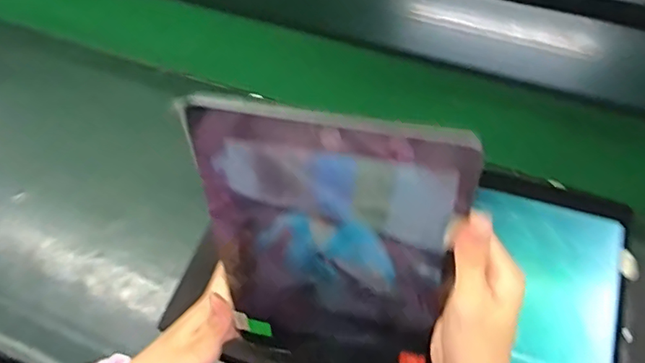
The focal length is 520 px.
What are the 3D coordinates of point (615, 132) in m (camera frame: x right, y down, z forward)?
(0.401, -0.067, 0.699)

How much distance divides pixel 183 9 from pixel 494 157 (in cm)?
49.9

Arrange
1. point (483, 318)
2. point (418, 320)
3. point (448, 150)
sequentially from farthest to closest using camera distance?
point (418, 320)
point (483, 318)
point (448, 150)

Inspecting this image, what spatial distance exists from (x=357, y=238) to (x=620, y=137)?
526mm

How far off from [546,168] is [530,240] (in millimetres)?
138

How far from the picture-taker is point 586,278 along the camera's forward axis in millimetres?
522

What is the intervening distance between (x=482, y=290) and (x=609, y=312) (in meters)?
0.270

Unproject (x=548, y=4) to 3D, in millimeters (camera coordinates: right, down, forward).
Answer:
(348, -271, 780)

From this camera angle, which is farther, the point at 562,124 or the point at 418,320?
the point at 562,124

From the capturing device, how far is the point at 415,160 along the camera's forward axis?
28.3 centimetres

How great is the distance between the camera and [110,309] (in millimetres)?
583

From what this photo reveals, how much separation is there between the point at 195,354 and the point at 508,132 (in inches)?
19.79

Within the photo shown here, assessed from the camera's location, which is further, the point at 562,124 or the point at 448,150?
the point at 562,124

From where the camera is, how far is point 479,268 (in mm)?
309

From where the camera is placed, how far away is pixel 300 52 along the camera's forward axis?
0.718m

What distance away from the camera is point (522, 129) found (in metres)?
0.709

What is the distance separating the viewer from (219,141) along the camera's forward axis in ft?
1.022

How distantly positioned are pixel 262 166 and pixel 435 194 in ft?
0.345

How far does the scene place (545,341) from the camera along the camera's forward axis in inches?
20.35

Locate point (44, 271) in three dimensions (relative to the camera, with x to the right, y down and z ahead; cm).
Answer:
(-30.9, 9.9, 60.3)

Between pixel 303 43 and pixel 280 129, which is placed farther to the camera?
pixel 303 43

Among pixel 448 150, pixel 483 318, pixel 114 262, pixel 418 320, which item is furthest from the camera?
pixel 114 262

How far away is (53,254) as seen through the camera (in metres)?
0.618
